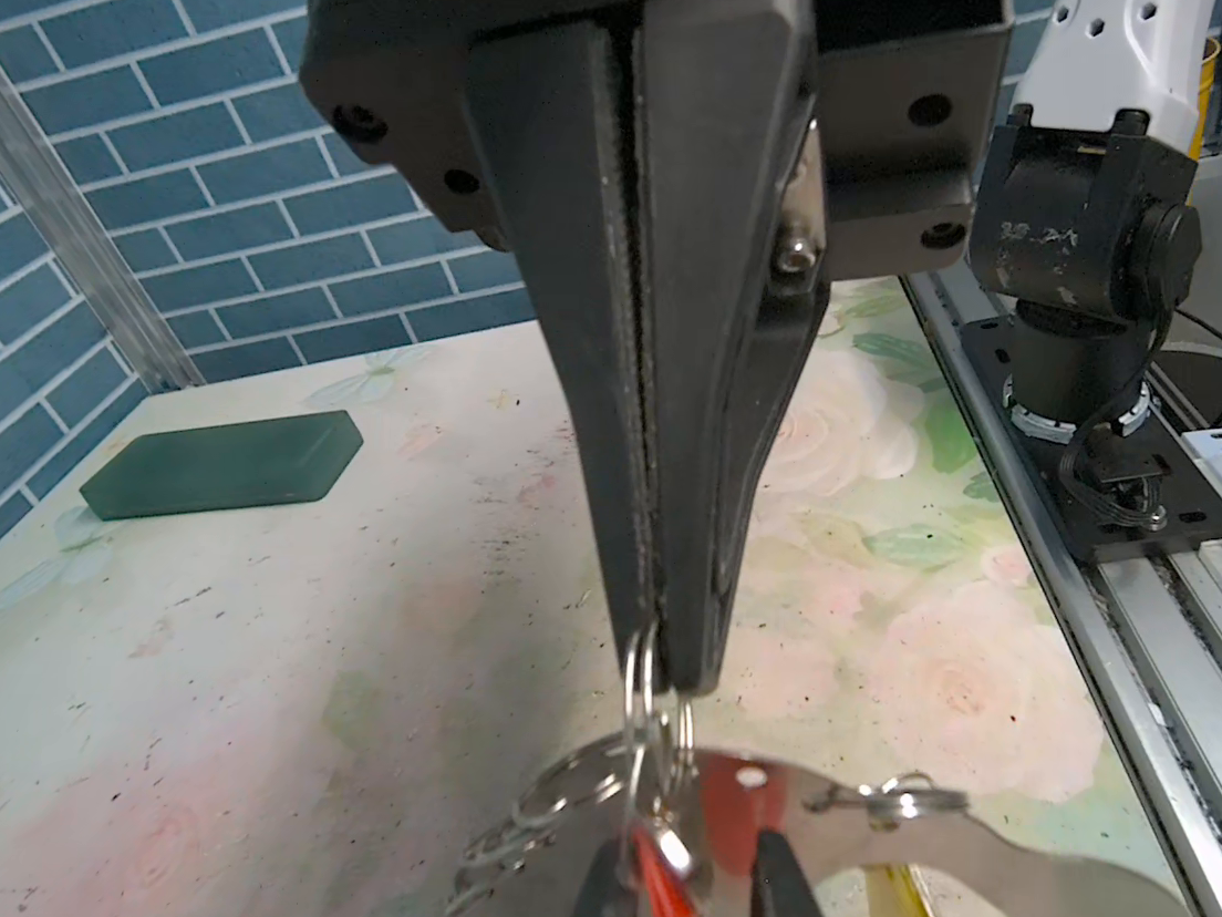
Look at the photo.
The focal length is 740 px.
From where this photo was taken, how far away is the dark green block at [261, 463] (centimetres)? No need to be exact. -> About 52 centimetres from the camera.
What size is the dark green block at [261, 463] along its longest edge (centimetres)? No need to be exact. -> I'd put the dark green block at [261, 463] at 21 centimetres.
